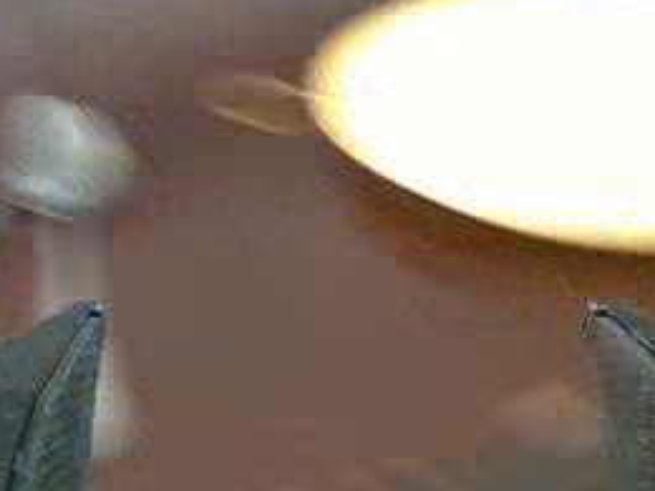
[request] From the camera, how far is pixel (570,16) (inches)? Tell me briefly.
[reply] Somewhere near 18.6 inches.
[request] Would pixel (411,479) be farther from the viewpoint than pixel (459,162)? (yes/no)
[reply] No
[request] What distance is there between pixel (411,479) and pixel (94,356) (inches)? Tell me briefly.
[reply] Roughly 7.2 inches in a straight line.
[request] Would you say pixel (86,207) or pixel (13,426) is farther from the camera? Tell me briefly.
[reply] Pixel (86,207) is further away.
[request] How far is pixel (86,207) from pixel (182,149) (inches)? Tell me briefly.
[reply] Roughly 2.1 inches.
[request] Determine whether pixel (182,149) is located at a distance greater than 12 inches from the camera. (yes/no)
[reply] Yes
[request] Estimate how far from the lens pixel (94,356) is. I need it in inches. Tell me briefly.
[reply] About 4.0 inches.
